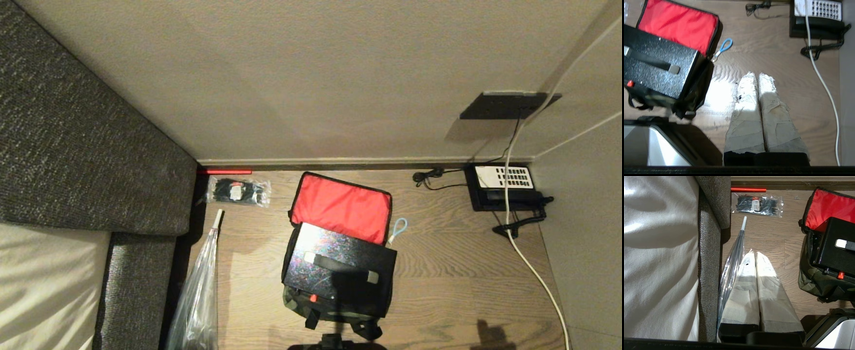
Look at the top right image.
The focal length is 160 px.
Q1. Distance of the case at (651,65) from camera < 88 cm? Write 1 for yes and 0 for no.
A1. 1

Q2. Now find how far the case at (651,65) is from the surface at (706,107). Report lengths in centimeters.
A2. 24.9

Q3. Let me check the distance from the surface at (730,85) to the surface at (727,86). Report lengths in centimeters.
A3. 0.9

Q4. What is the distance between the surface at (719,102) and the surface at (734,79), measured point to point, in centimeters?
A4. 11.1

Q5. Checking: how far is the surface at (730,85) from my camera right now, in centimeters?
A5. 63.7

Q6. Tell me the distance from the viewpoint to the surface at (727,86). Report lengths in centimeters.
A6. 63.6

